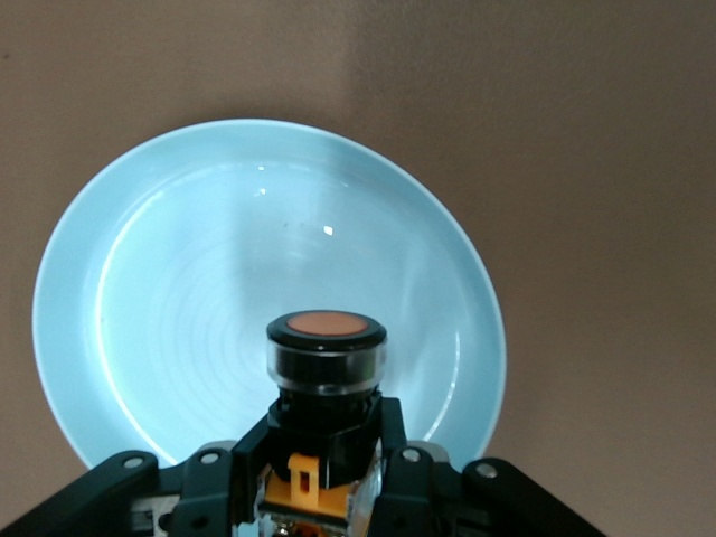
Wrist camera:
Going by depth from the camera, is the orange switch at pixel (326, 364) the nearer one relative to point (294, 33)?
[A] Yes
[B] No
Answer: A
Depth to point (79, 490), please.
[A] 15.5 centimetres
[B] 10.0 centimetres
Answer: B
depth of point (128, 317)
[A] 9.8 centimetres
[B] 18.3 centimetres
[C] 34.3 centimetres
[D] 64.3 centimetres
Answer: B
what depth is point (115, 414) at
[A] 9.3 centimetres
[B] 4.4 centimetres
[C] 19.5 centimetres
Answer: C
